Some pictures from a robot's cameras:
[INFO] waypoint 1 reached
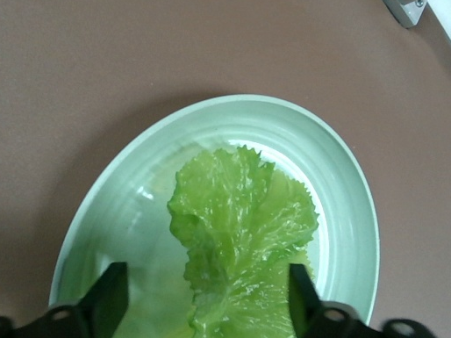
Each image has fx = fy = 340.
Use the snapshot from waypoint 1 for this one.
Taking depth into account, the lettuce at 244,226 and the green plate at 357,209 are 86mm apart.
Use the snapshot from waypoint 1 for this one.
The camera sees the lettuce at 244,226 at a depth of 181mm.
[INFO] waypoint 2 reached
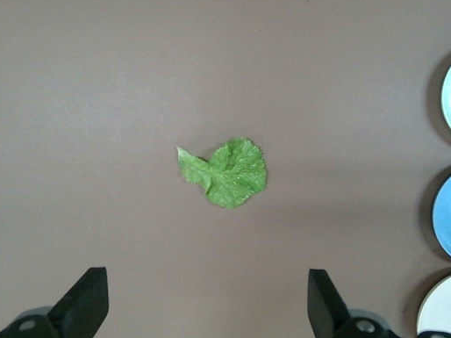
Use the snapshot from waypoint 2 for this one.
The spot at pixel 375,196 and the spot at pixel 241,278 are 290mm apart.
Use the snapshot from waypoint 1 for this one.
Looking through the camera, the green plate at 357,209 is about 221mm away.
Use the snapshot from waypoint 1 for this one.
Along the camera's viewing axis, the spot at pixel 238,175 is 178mm out.
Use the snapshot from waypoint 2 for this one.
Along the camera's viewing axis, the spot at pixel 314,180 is 622mm out.
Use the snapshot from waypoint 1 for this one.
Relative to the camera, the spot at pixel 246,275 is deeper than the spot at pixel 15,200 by 38mm.
